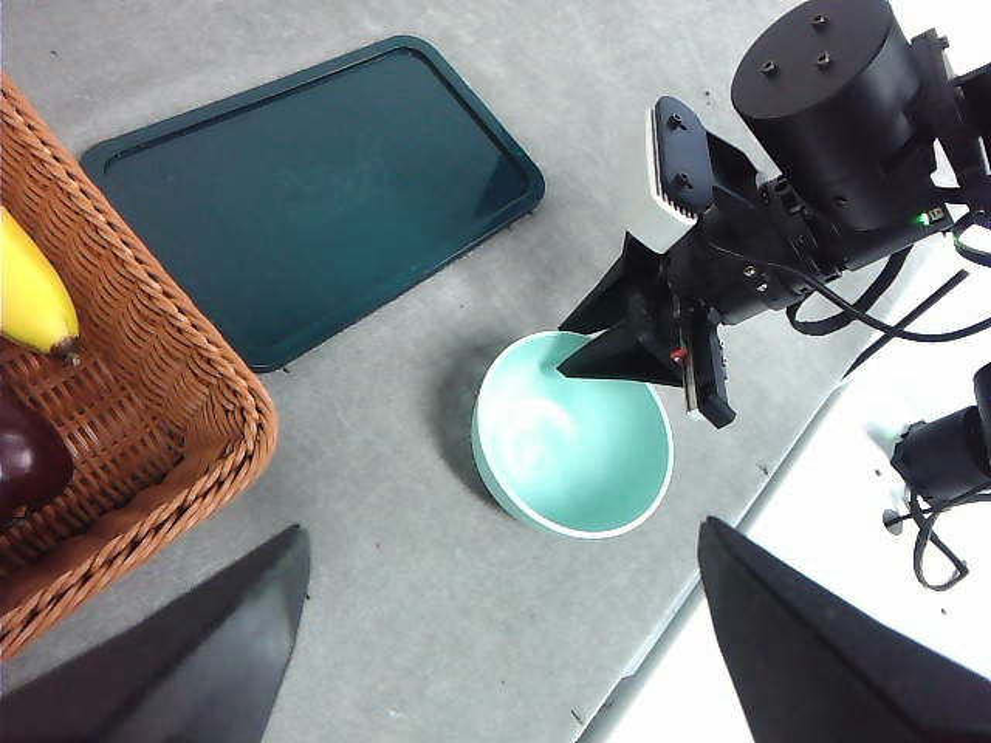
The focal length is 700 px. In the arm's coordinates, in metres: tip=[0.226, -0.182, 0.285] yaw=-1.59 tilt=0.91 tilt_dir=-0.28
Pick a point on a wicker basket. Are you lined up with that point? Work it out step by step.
Wicker basket: at (163, 417)
Going straight down, the gripper lands at: (336, 686)
Offset right in the image ≈ -0.101 m
Offset up in the image ≈ 0.117 m
Image right, in the arm's axes = (cos(yaw), sin(yaw)) = (cos(-1.59), sin(-1.59)) = (-0.019, -1.000)
Image up, in the arm's axes = (-sin(yaw), cos(yaw)) = (1.000, -0.019)
Move = offset right * image right + offset up * image up = -0.101 * (-0.019, -1.000) + 0.117 * (1.000, -0.019) = (0.119, 0.099) m
New position = tip + move = (0.226, -0.182) + (0.119, 0.099) = (0.345, -0.083) m
Distance to move = sqrt(0.119^2 + 0.099^2) = 0.155 m
Lined up (within 0.02 m)? 0.155 >= 0.02, so no
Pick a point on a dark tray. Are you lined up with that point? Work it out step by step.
Dark tray: at (298, 200)
Going straight down, the gripper lands at: (336, 686)
Offset right in the image ≈ -0.058 m
Offset up in the image ≈ 0.275 m
Image right, in the arm's axes = (cos(yaw), sin(yaw)) = (cos(-1.59), sin(-1.59)) = (-0.019, -1.000)
Image up, in the arm's axes = (-sin(yaw), cos(yaw)) = (1.000, -0.019)
Move = offset right * image right + offset up * image up = -0.058 * (-0.019, -1.000) + 0.275 * (1.000, -0.019) = (0.276, 0.053) m
New position = tip + move = (0.226, -0.182) + (0.276, 0.053) = (0.502, -0.129) m
Distance to move = sqrt(0.276^2 + 0.053^2) = 0.281 m
Lined up (within 0.02 m)? 0.281 >= 0.02, so no
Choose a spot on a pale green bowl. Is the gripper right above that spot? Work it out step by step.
Pale green bowl: at (573, 452)
Going straight down, the gripper lands at: (336, 686)
Offset right in the image ≈ 0.131 m
Offset up in the image ≈ 0.139 m
Image right, in the arm's axes = (cos(yaw), sin(yaw)) = (cos(-1.59), sin(-1.59)) = (-0.019, -1.000)
Image up, in the arm's axes = (-sin(yaw), cos(yaw)) = (1.000, -0.019)
Move = offset right * image right + offset up * image up = 0.131 * (-0.019, -1.000) + 0.139 * (1.000, -0.019) = (0.137, -0.134) m
New position = tip + move = (0.226, -0.182) + (0.137, -0.134) = (0.363, -0.316) m
Distance to move = sqrt(0.137^2 + (-0.134)^2) = 0.192 m
Lined up (within 0.02 m)? 0.192 >= 0.02, so no
